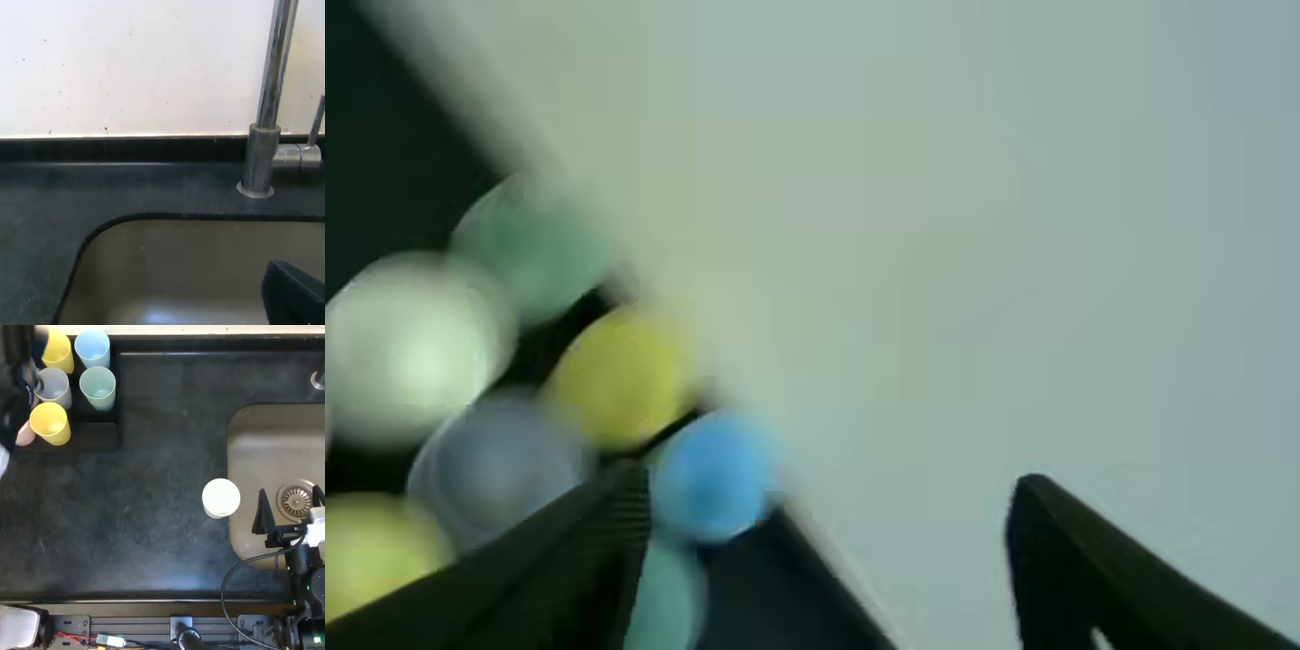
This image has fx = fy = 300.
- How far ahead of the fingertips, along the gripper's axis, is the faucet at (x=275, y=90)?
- 27.6 cm
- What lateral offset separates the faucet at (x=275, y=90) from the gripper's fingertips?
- 16.1 cm to the right
